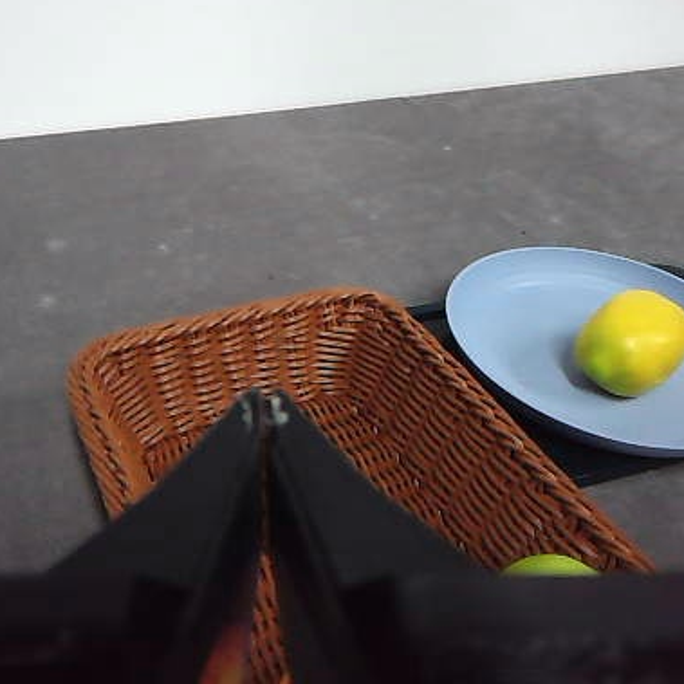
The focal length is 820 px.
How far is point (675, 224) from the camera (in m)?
0.696
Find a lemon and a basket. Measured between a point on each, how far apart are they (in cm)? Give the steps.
Lemon: at (630, 342), depth ~ 47.3 cm
Basket: at (360, 379), depth ~ 47.7 cm
Gap in the image plane ~ 15.6 cm
Depth gap = 47.7 - 47.3 = 0.4 cm
Distance = sqrt(gap in the image plane**2 + depth gap**2) = sqrt(15.6**2 + 0.4**2) = 15.6 cm
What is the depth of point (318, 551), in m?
0.083
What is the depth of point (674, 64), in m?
1.024
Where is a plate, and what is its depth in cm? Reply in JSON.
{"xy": [522, 325], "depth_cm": 55.4}
